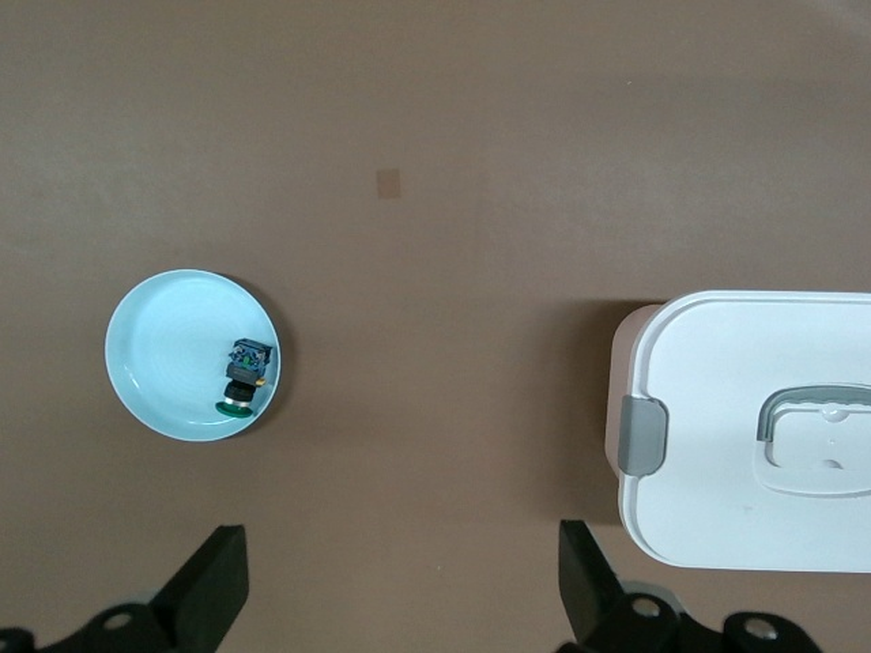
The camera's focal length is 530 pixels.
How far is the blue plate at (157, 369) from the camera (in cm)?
55.7
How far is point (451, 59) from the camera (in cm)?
52.8
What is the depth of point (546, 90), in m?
0.533
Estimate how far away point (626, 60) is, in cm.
52.9
